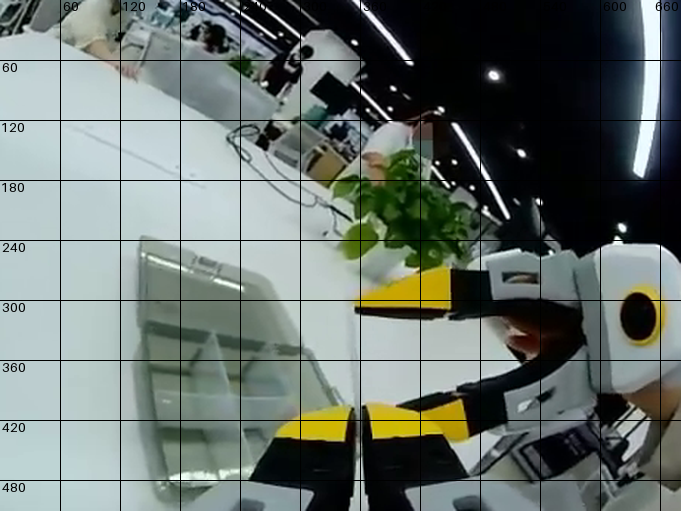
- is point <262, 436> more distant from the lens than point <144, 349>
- yes
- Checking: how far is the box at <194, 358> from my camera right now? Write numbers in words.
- nine inches
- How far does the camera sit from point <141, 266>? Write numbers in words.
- nine inches
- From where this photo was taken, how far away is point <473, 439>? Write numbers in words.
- eighteen inches
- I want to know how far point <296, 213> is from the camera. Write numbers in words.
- thirty-one inches
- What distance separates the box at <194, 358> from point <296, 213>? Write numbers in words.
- twenty-three inches
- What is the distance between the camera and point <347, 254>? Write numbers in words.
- twenty-eight inches
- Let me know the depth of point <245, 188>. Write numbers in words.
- twenty-six inches
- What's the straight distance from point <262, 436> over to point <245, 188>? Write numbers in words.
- twenty-two inches
